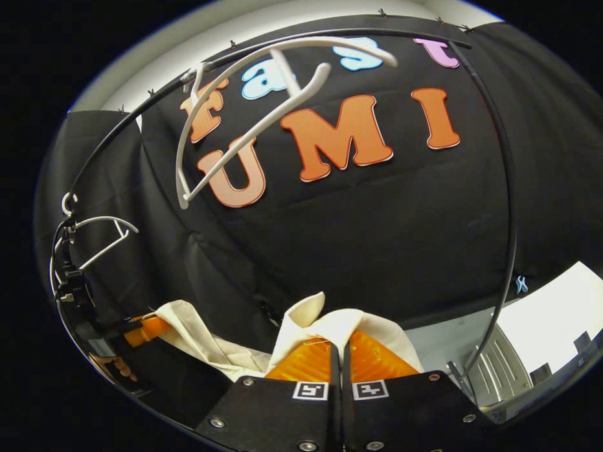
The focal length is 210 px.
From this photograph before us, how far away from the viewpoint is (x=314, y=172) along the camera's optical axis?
2.514 feet

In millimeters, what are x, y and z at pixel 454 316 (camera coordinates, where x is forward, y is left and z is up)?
(877, -909, -644)

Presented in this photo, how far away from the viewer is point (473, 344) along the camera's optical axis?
62.1 centimetres

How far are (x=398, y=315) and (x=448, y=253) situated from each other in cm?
50.1

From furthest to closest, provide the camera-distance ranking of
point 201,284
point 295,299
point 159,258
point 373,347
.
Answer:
point 295,299, point 201,284, point 159,258, point 373,347

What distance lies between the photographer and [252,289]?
1.15 metres

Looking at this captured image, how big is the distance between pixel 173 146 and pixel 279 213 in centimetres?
75.0

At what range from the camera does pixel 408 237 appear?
0.79 metres

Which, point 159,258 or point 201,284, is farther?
point 201,284

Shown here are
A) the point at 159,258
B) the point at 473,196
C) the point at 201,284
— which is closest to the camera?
the point at 473,196

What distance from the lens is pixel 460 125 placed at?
1.828 feet

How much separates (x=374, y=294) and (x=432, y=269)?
32.9cm

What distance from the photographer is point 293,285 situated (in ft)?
3.39

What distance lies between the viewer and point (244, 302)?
1058 mm

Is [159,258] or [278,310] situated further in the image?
[278,310]

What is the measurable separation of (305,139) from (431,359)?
4.472ft

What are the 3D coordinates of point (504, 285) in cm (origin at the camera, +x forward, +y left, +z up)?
(26.1, -43.4, -15.2)

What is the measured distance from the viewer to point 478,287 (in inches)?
31.48

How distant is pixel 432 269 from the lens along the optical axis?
81.9 cm

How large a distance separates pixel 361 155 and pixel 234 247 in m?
0.83

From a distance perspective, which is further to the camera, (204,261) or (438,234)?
(204,261)

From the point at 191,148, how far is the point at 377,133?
0.85 m

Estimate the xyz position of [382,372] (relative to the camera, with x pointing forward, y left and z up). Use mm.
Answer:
(70, -36, -82)
